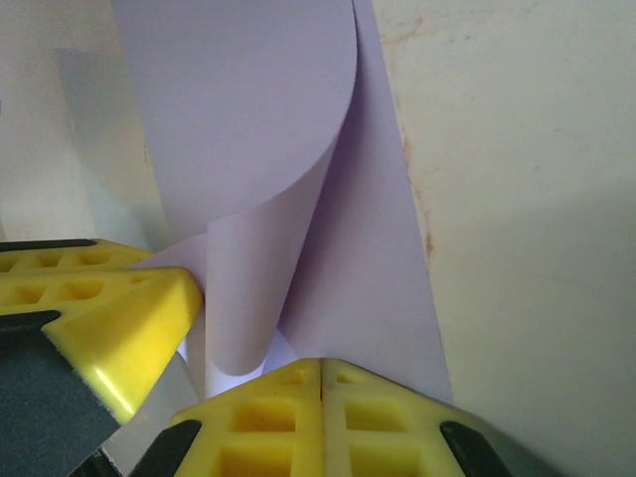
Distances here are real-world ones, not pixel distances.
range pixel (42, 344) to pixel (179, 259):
4.0 cm.
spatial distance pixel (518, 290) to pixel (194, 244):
8.4 cm.
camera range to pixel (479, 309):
6.3 cm.
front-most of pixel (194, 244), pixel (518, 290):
Pixel (518, 290).
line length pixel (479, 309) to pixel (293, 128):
5.1 cm.
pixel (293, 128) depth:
8.4 cm.
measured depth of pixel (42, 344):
8.6 cm.
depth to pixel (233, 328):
9.5 cm.
